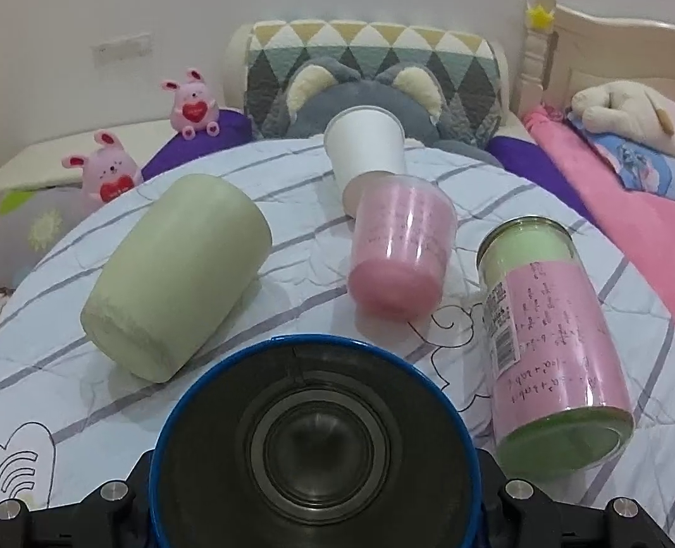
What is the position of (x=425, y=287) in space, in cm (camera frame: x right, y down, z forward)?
(4.7, 0.7, 20.7)

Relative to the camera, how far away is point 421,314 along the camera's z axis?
0.221m

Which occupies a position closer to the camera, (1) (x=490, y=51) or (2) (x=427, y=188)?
(2) (x=427, y=188)

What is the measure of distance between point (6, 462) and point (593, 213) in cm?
90.1

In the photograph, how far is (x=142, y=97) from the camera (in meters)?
1.155

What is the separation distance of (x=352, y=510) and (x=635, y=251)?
0.712 m

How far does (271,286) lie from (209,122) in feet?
2.293

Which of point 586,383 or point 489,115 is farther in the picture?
point 489,115

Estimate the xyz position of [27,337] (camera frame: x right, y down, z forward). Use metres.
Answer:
(-0.214, 0.039, 0.205)

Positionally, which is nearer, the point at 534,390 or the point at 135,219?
the point at 534,390

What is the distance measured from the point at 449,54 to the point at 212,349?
97.3cm

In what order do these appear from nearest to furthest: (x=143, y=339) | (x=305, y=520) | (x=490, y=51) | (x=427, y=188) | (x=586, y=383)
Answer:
(x=305, y=520) → (x=586, y=383) → (x=143, y=339) → (x=427, y=188) → (x=490, y=51)

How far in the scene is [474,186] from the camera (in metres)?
0.357

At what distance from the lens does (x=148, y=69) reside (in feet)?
3.549

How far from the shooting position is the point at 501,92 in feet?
2.899

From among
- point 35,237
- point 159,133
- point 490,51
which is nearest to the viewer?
point 35,237

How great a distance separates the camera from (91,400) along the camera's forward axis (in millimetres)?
177

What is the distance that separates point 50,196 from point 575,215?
119.7 centimetres

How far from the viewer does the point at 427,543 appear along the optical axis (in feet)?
0.256

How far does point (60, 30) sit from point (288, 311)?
1494 mm

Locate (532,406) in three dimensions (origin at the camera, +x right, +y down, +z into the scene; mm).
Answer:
(77, 49, 132)

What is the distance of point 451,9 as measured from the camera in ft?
2.941

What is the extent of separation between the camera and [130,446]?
0.161 metres
